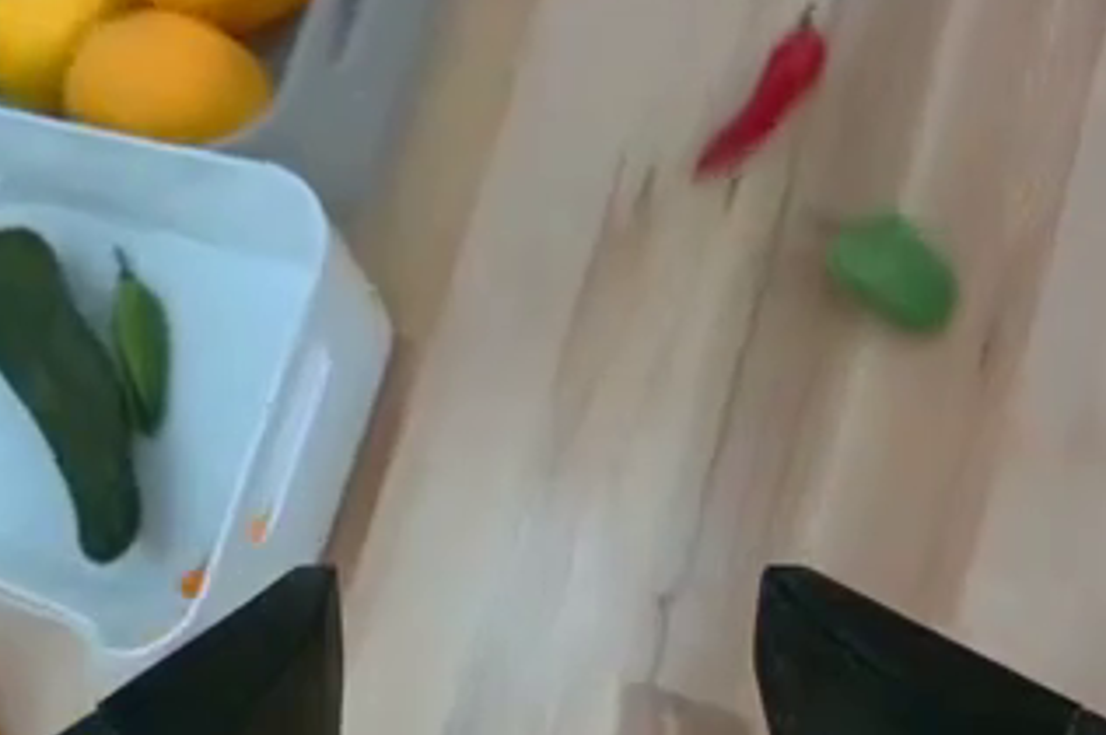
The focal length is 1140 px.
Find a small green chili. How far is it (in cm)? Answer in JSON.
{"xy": [145, 341], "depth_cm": 39.0}
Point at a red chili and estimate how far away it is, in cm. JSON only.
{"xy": [768, 96], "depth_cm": 35.0}
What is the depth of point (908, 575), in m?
0.320
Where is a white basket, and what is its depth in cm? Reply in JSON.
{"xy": [232, 313], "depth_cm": 39.5}
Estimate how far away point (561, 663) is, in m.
0.343
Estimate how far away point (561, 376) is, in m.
0.361
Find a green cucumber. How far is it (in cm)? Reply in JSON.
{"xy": [54, 365], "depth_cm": 37.3}
